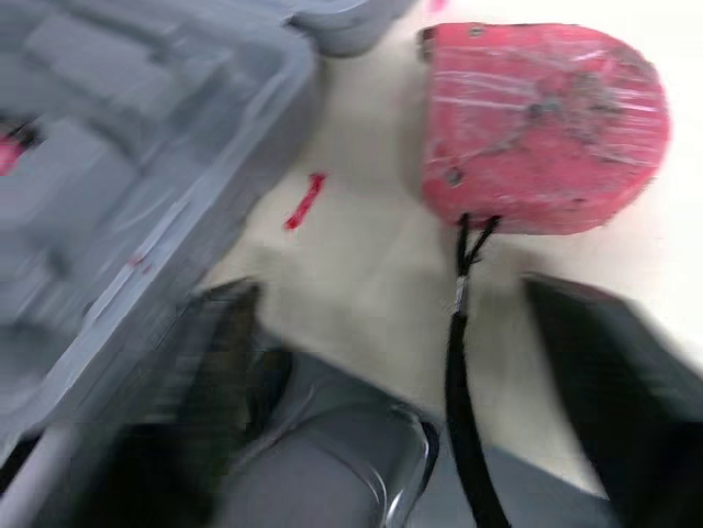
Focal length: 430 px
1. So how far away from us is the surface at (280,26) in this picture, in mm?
129mm.
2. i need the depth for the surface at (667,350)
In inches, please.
2.6in.
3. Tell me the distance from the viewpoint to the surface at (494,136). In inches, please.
4.4in.
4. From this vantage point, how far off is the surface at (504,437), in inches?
3.8in.
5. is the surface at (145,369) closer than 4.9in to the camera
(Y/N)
Y.
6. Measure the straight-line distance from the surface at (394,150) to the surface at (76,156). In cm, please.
9.6cm.
